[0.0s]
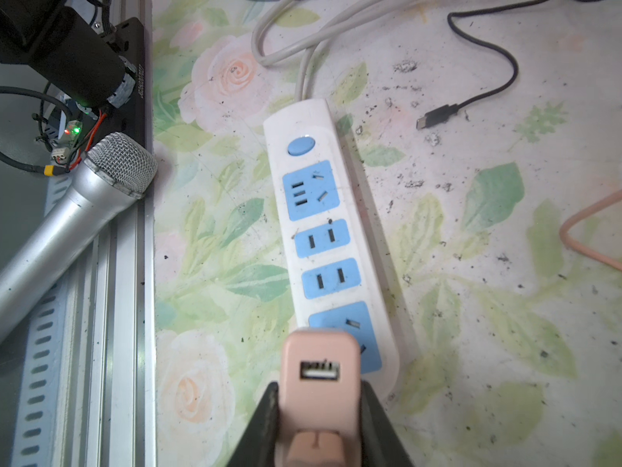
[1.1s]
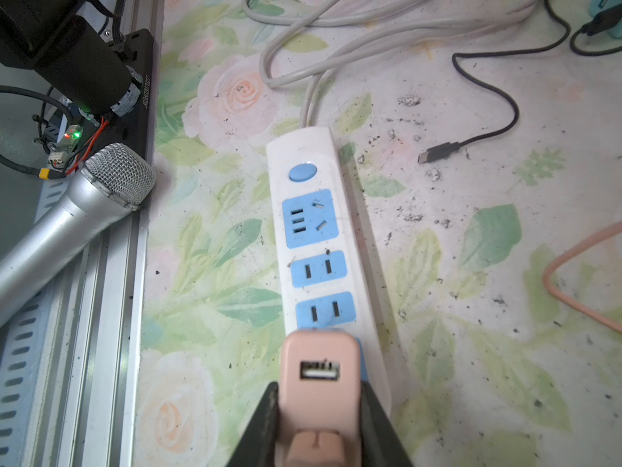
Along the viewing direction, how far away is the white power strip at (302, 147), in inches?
7.6 inches

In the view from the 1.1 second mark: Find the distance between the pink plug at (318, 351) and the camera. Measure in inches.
3.0 inches

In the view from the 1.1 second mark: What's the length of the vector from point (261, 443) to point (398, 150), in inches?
7.9 inches

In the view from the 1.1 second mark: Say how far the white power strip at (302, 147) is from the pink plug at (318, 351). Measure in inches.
5.8 inches

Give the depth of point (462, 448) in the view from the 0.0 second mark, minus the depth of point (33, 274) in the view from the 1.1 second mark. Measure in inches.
-3.2 inches

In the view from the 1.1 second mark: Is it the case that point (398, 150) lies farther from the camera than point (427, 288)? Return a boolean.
true

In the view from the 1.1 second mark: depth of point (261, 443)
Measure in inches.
2.3 inches

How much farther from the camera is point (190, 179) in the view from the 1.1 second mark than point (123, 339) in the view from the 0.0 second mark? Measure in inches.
1.4 inches

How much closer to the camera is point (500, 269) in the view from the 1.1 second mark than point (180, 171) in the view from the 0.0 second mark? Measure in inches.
3.4 inches

